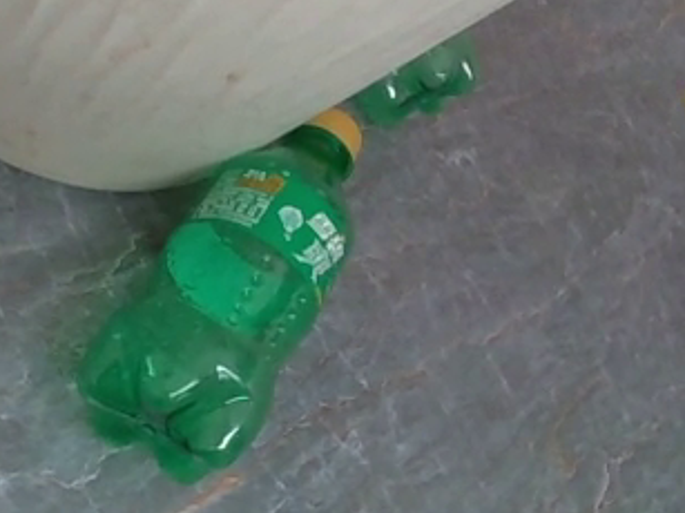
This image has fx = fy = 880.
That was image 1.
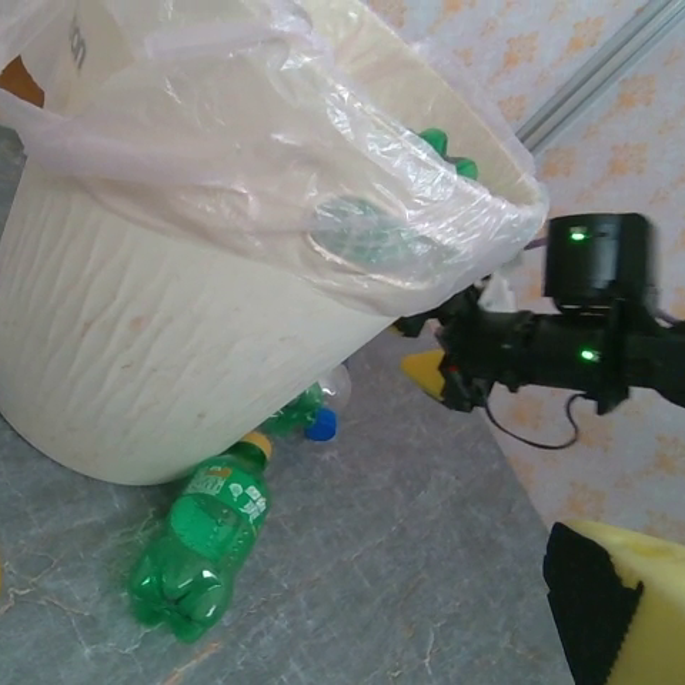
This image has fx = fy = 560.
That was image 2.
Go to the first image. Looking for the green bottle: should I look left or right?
Left.

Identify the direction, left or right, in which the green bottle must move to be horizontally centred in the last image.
Right.

